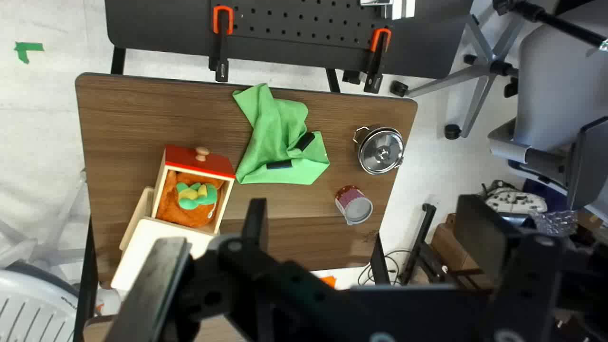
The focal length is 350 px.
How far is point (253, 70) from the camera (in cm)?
136.8
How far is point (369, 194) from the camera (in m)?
0.797
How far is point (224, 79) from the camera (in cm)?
54.9
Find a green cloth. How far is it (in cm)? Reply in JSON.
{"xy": [275, 115], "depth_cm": 63.8}
